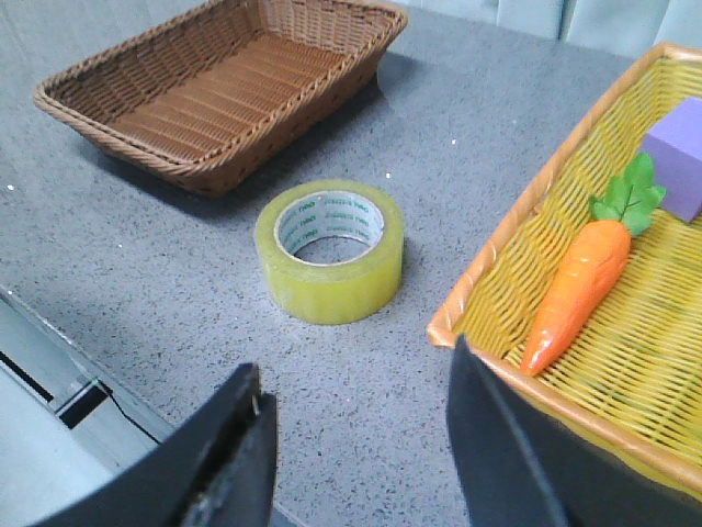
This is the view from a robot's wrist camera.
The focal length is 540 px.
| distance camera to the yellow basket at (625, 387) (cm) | 34.2 |
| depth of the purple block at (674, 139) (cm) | 40.6 |
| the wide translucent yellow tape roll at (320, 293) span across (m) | 0.103 |
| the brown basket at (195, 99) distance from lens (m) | 0.607 |
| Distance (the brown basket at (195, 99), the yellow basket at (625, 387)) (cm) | 50.4 |
